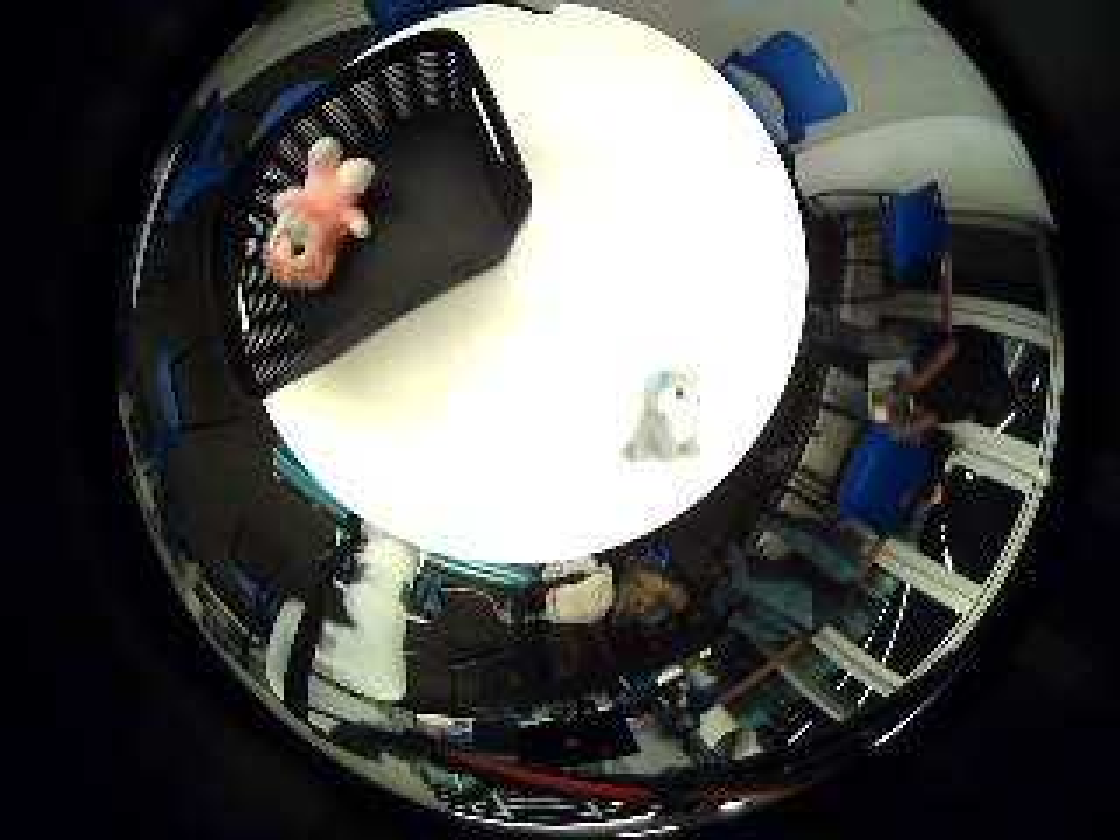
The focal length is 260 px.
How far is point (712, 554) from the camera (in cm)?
165.3
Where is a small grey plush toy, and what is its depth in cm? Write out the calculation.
Position in the image: (670, 407)
Endpoints: (661, 372), (661, 460)
Span in pixels = 460 - 372 = 88 px
Physical span ~ 12.0 cm
Depth = focal length * physical span / span in pixels = 260 * 12.0 / 88 = 35.5 cm
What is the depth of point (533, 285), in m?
0.321
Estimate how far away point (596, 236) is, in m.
0.334
